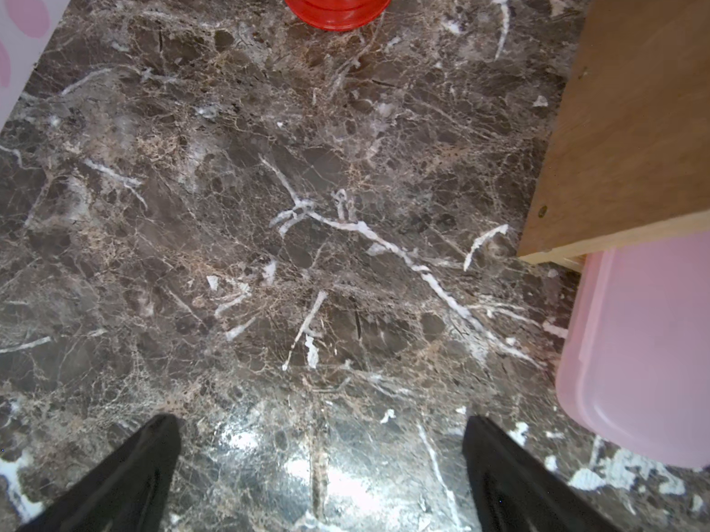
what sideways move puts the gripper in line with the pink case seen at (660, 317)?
right: 20.2 cm
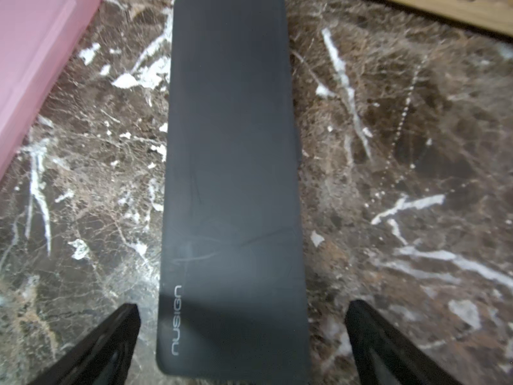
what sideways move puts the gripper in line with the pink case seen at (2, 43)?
left: 18.3 cm
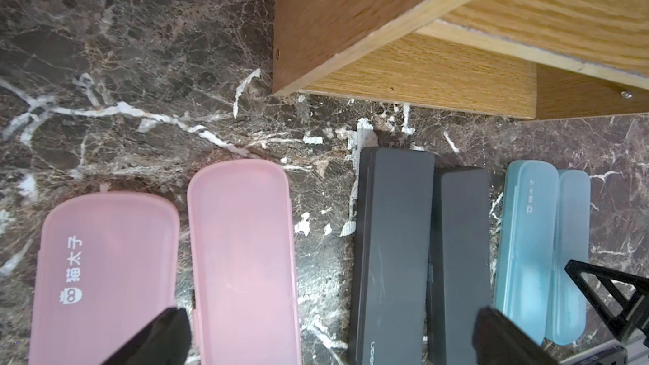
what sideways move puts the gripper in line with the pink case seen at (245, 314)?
left: 6.3 cm
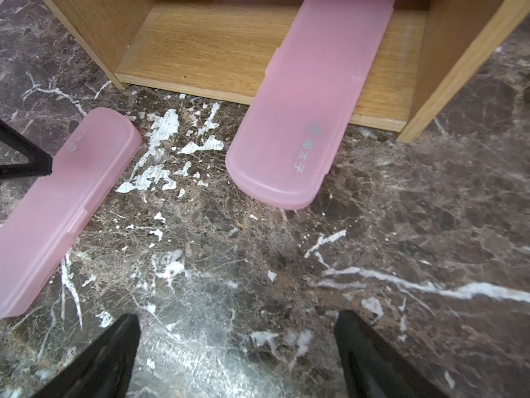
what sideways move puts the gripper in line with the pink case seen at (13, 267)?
left: 20.8 cm
